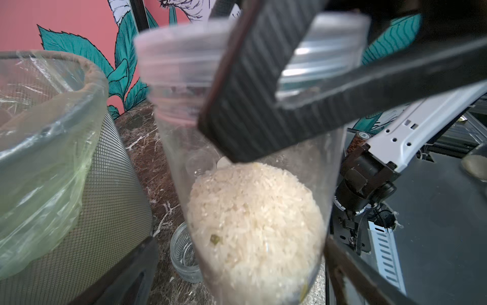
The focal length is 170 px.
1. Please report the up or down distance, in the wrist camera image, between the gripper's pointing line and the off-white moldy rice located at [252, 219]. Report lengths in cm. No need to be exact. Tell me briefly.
Shift 2 cm up to line up.
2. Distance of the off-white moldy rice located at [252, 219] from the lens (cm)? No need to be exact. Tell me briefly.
Depth: 8 cm.
